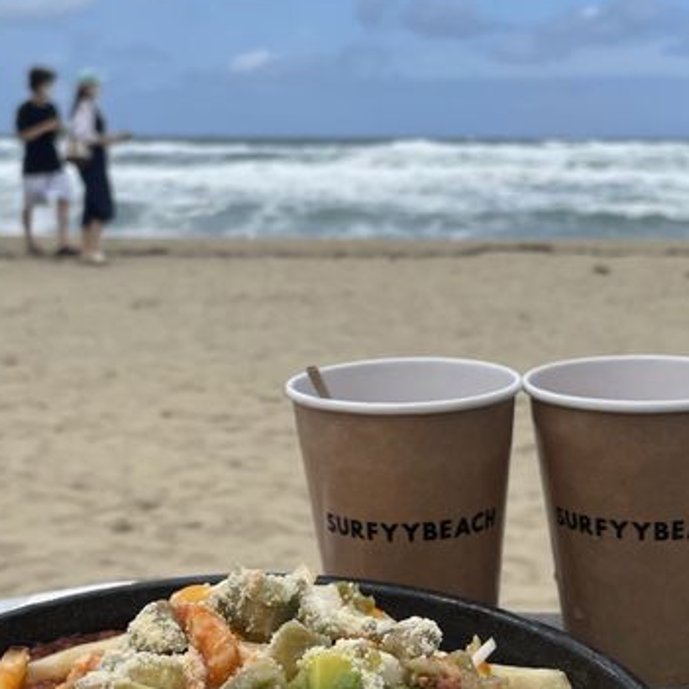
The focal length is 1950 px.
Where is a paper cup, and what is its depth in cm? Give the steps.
Location: (650, 503)
Opposite edges: (635, 358), (666, 688)
Size in the image = √((666 − 635)² + (688 − 358)²) = 331 px
Real size ≈ 11.4 cm
Distance from the camera = focal length × real size ÷ size in the image = 1950 × 11.4 ÷ 331 = 67.2 cm
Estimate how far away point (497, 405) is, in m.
0.669
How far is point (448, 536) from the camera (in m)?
0.683
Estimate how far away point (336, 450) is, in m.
0.673
